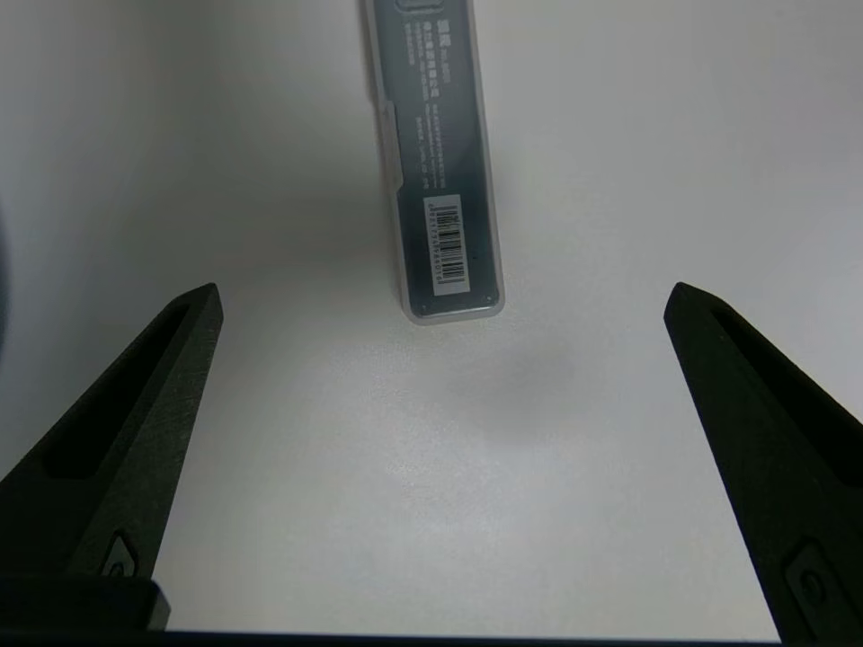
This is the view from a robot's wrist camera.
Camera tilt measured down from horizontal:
80°
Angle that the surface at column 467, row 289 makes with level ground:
1°
